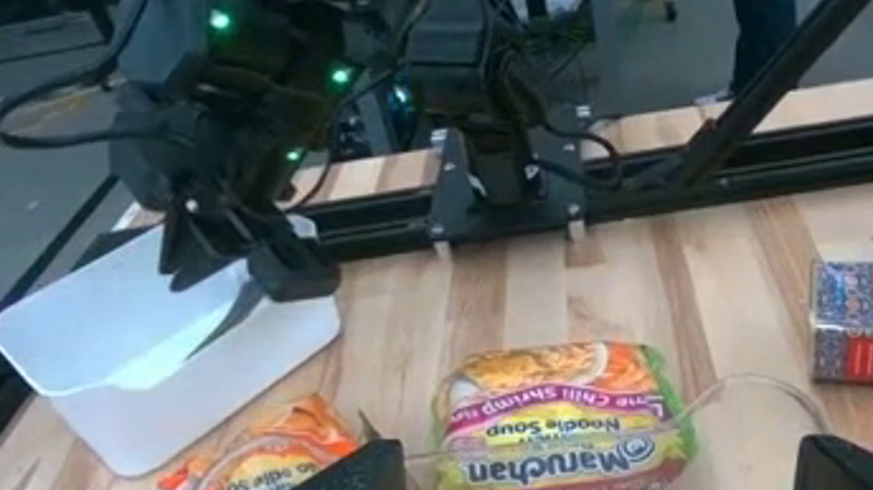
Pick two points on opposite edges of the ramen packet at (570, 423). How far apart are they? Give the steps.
Physical size: about 13.0 cm
Endpoints: (436, 439), (681, 411)
Size in the image = sqrt((681 - 436)^2 + (439 - 411)^2) = 247 px
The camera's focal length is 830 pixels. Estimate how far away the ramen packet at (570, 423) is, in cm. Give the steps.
Distance = focal length * physical size / size in the image = 830 * 13.0 / 247 = 43.7 cm
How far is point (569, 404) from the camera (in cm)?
43.9
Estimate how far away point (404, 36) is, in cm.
55.2
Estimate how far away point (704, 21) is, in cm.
319.2
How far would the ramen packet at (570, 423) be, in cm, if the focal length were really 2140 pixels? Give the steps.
Distance = focal length * physical size / size in the image = 2140 * 13.0 / 247 = 112.6 cm
